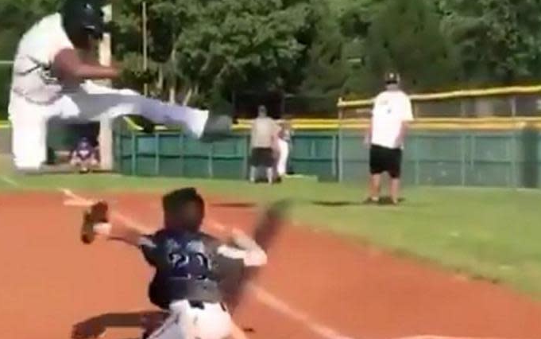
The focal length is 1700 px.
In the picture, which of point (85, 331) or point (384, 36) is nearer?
point (85, 331)

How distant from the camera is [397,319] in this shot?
1212cm

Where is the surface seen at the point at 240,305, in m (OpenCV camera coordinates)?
(-0.21, 0.95, 11.82)

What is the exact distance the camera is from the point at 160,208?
895 inches

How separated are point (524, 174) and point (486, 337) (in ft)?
61.7

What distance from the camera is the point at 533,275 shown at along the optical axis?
14238 mm

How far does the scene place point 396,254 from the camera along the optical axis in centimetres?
1584

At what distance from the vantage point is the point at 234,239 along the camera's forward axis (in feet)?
29.8

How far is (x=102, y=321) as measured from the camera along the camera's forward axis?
1209 centimetres

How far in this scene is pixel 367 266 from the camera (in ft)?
49.2

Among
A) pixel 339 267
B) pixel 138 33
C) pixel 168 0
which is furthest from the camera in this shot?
pixel 168 0

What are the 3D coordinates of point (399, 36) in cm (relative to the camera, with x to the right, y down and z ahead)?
(540, -559, 7131)

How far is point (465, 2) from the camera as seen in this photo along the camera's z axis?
68188 mm

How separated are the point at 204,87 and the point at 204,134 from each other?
5493cm

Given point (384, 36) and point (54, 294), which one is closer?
point (54, 294)

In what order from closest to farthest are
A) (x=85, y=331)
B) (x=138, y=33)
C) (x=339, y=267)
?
(x=85, y=331), (x=339, y=267), (x=138, y=33)

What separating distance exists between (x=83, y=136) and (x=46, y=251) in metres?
2.53

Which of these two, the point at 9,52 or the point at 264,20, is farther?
the point at 264,20

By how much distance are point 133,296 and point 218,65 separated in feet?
158

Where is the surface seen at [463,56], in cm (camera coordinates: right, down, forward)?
(789, -460, 6945)

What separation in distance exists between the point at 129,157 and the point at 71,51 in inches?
1349

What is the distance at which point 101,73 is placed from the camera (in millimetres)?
8417

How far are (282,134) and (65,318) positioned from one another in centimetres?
2222
